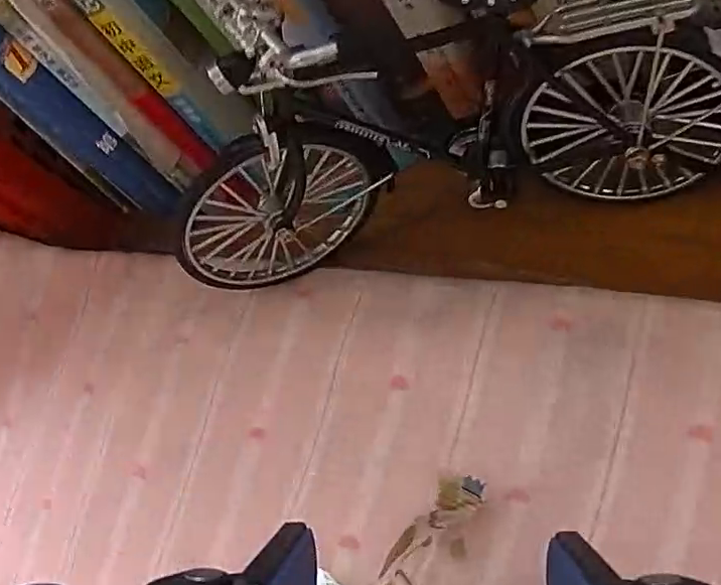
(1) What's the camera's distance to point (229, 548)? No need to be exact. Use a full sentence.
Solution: Relative to the camera, point (229, 548) sits at a depth of 22 cm.
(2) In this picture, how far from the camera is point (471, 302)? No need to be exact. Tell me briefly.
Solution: The distance from the camera to point (471, 302) is 22 cm.
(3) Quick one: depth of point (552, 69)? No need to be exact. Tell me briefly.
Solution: The image puts point (552, 69) at a depth of 18 cm.
